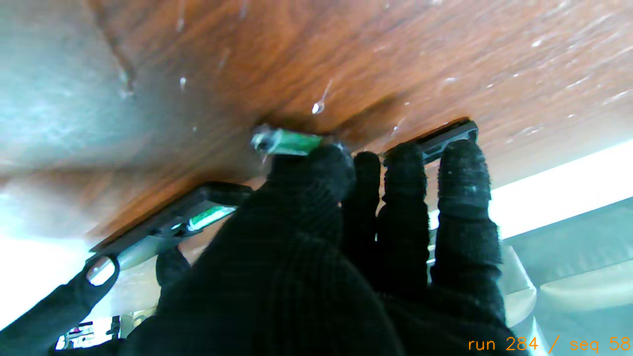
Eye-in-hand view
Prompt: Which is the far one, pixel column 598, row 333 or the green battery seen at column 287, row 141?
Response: pixel column 598, row 333

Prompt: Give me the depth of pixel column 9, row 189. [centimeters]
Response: 10.1

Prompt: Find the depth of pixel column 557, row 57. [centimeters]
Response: 11.8

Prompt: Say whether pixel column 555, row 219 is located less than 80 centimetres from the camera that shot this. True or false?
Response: true

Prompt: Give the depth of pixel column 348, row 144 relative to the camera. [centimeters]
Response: 14.4

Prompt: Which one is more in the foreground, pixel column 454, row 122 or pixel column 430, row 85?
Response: pixel column 430, row 85

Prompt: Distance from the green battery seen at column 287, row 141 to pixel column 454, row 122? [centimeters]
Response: 10.1

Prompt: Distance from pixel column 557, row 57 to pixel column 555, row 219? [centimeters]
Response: 41.6

